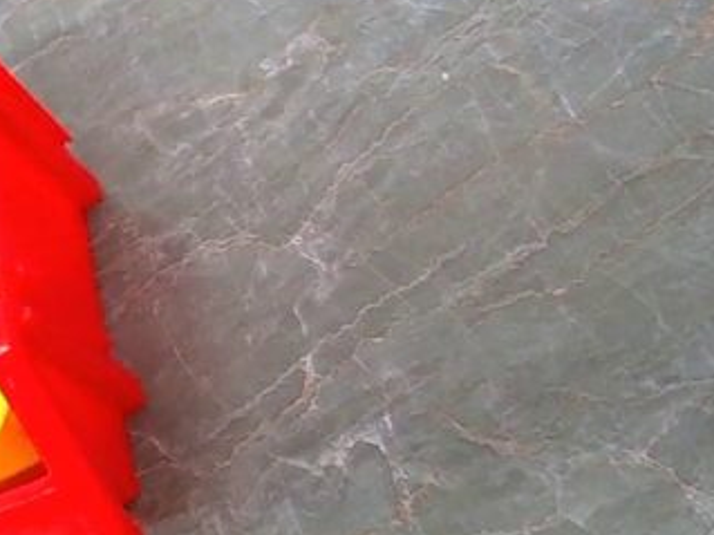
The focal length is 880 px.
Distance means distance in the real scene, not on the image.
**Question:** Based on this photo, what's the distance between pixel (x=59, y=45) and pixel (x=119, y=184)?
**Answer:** 0.094 m

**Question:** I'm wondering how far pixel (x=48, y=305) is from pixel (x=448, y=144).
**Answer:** 0.135 m

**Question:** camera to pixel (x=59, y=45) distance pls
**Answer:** 0.380 m

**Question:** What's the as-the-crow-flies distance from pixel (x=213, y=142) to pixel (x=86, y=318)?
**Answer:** 0.084 m

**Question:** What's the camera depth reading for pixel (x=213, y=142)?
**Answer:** 0.322 m

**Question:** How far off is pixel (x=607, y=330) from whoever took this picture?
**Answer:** 0.242 m

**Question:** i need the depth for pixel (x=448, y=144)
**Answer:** 0.288 m

